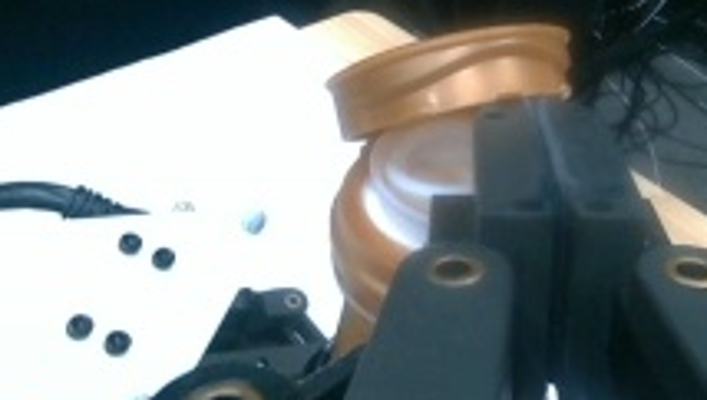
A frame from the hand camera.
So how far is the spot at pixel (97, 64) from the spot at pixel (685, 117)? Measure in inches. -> 51.9in
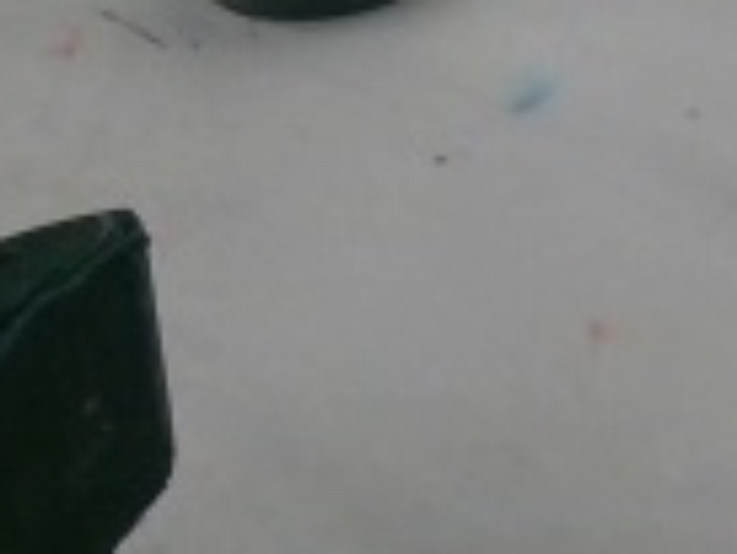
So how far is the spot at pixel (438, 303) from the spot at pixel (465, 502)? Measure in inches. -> 1.4in
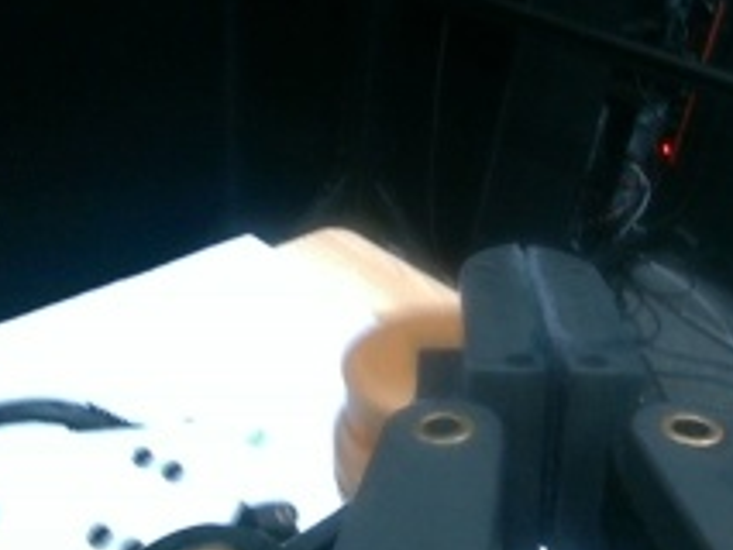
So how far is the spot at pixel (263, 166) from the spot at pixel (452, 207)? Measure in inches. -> 15.8in
